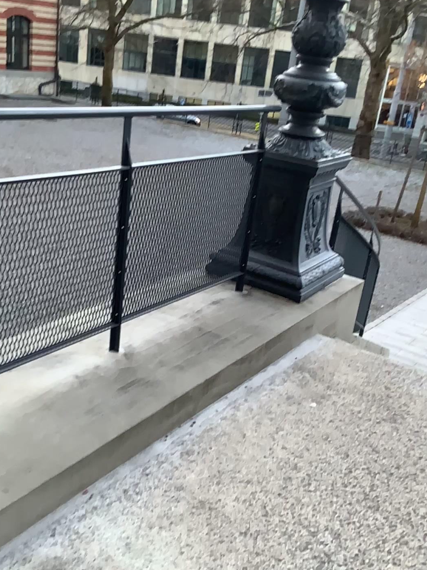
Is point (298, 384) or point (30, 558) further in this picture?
point (298, 384)

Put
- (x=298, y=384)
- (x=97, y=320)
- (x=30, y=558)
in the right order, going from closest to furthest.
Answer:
(x=30, y=558) → (x=97, y=320) → (x=298, y=384)

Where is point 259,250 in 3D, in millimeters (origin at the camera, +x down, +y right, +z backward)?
(-195, 257, -3665)

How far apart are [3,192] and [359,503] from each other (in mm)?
1618

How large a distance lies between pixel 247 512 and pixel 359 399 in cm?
106

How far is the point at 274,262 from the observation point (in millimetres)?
3633

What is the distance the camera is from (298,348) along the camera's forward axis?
136 inches

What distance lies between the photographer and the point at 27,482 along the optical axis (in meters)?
1.94

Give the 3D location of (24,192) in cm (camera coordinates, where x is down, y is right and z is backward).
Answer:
(-31, -63, -215)

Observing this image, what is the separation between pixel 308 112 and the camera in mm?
3559

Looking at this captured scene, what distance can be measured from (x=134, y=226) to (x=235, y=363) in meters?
0.77

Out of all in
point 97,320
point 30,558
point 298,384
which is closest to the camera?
point 30,558

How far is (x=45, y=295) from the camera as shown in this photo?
237cm

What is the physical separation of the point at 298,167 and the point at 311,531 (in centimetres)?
211

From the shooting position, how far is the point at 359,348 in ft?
11.9

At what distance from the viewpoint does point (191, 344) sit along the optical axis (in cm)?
297

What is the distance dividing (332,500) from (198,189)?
5.01 ft

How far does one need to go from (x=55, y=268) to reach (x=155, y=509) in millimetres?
937

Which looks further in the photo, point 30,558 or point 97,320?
point 97,320

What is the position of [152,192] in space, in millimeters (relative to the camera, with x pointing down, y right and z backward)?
(-394, -260, -2755)

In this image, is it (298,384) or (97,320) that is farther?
(298,384)

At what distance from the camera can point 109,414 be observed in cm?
234

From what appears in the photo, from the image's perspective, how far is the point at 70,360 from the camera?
2.65 metres
